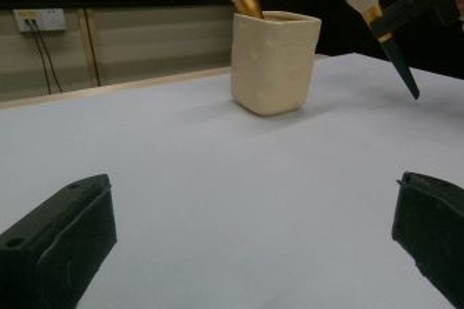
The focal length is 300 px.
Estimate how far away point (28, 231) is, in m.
0.062
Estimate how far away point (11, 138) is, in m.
0.303
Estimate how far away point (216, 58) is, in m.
1.799
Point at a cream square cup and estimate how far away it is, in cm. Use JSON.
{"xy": [275, 40], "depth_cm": 31.5}
